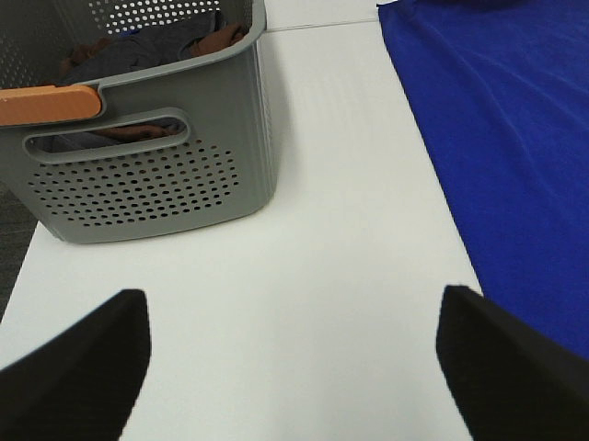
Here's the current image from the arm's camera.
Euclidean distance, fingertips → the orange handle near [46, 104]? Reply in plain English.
Close to 26.1 centimetres.
